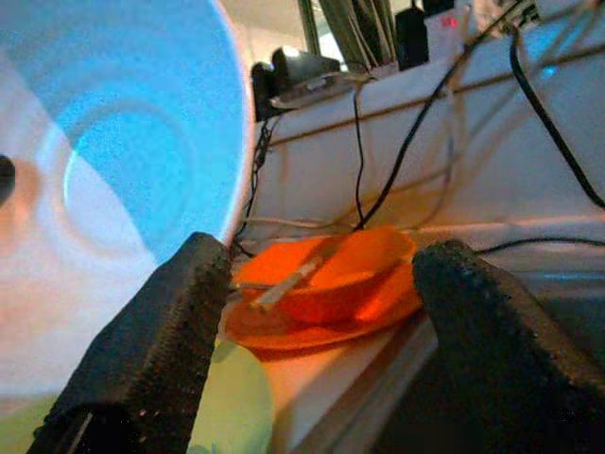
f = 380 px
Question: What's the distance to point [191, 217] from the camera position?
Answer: 14.3cm

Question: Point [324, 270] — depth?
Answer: 44.7cm

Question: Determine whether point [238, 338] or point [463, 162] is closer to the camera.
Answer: point [238, 338]

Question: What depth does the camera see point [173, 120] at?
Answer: 15.7cm

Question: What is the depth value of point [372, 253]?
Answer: 42.5cm

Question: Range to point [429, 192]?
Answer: 48.1cm

